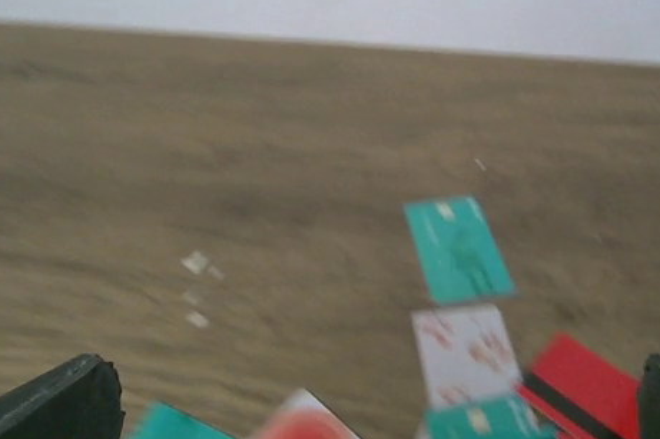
1. Would rotating the camera to the right push the teal card at (463, 263) further from the centre of view?
no
2. If the robot turned its wrist camera as little as possible so that the teal card at (463, 263) ended up dead centre, would it turn left or right?
right
